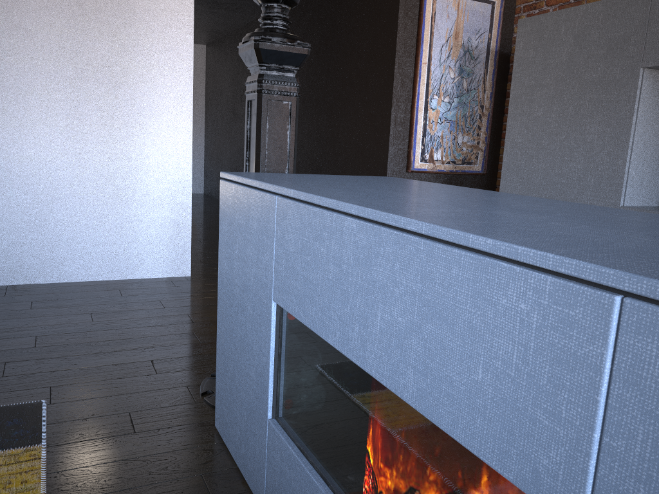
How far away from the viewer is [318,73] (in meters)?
5.48

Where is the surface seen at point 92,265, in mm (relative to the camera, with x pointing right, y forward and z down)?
(-1500, 3620, 93)

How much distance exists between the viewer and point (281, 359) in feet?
4.43

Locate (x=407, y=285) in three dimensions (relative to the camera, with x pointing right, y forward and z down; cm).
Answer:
(11, 83, 5)

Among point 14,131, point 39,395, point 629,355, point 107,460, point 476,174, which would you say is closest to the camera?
point 629,355

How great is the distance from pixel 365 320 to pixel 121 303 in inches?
101

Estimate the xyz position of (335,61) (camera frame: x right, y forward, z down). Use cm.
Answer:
(6, 516, -171)

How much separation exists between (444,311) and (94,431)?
4.84ft

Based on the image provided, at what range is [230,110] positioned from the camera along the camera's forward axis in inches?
321

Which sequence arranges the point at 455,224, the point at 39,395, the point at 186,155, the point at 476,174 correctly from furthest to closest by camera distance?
the point at 476,174
the point at 186,155
the point at 39,395
the point at 455,224

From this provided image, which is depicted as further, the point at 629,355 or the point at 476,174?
the point at 476,174

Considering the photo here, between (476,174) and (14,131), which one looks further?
(476,174)

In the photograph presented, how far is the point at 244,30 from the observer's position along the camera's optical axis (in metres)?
7.47

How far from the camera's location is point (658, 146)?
10.2ft

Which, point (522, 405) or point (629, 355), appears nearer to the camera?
point (629, 355)

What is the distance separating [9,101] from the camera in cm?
326

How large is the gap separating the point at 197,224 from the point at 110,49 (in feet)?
9.78

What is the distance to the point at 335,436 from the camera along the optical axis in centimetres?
110

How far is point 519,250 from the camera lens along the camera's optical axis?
2.06 ft

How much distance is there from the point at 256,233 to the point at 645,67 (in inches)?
98.8

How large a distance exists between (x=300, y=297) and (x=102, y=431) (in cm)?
103

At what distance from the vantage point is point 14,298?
318 centimetres

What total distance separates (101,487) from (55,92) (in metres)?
2.59
